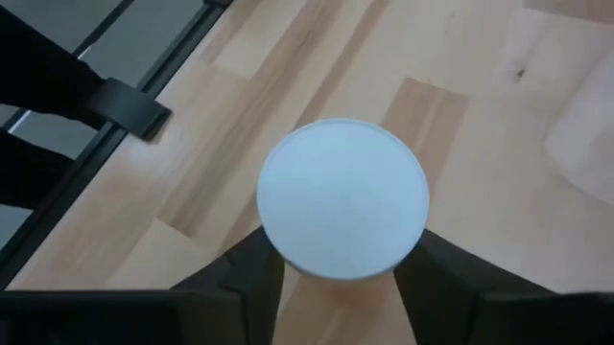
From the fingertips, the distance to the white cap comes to 3.6 centimeters.
